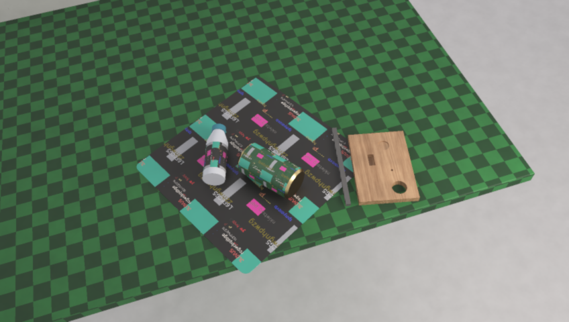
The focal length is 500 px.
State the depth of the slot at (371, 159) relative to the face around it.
about 0.009 m
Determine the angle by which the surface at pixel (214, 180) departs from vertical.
about 0 deg
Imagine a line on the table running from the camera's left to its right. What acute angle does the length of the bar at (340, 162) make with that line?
about 85 deg
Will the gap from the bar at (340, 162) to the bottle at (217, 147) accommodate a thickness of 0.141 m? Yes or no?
yes
